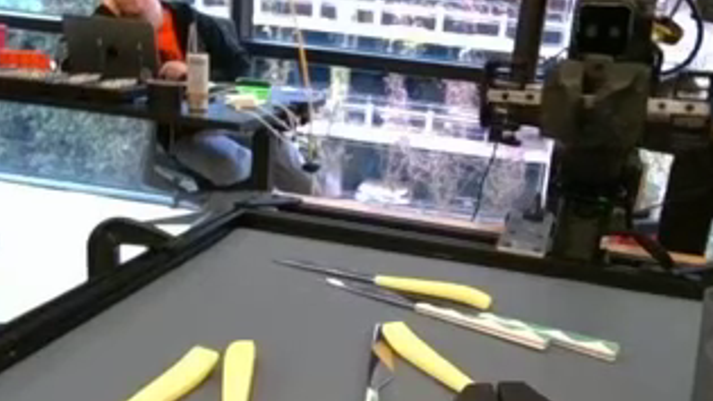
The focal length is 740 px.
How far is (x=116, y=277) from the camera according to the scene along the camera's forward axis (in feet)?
2.025

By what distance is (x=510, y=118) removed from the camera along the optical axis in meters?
0.610

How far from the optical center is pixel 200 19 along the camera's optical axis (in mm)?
2749

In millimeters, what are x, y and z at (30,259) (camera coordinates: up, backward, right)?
(-252, -3139, -1337)

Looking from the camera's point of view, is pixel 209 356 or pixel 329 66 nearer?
pixel 209 356

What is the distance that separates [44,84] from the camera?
7.295 feet

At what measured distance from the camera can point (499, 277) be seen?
0.739 metres

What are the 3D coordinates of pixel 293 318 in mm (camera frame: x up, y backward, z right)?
(-96, -597, -50)

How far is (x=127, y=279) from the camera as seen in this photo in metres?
0.626

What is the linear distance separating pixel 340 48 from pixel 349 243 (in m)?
2.855

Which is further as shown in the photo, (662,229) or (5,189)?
(5,189)

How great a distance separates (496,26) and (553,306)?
2911 millimetres

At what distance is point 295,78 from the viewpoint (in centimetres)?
362.0

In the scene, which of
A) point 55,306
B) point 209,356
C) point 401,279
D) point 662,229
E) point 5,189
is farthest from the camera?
point 5,189

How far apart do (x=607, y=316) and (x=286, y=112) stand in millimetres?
1831

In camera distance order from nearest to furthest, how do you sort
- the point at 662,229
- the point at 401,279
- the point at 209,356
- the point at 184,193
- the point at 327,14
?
1. the point at 209,356
2. the point at 401,279
3. the point at 662,229
4. the point at 184,193
5. the point at 327,14

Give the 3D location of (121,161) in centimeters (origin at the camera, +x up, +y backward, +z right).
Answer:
(17.4, -369.5, -112.6)

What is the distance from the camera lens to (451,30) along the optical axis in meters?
3.442

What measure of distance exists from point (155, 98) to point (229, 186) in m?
0.438

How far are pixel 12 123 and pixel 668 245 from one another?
3.458 meters

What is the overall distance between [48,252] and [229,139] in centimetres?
124.7

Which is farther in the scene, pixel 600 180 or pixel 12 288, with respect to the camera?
pixel 12 288

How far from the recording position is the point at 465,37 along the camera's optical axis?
135.22 inches
